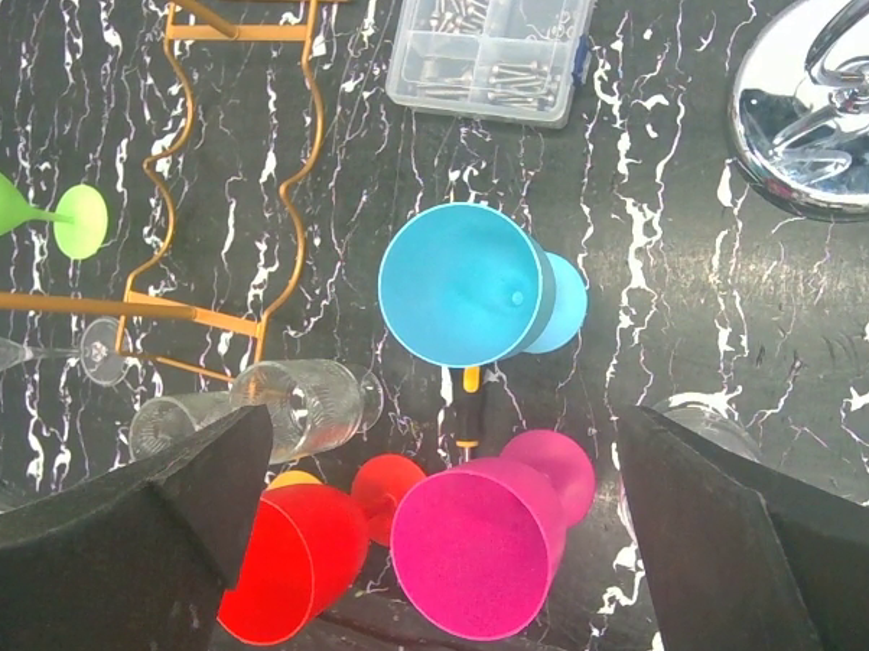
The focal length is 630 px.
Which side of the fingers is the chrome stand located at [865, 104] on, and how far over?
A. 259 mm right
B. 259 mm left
A
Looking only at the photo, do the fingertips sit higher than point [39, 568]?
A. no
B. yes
B
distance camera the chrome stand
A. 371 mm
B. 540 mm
A
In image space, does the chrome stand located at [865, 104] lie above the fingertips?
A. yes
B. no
A
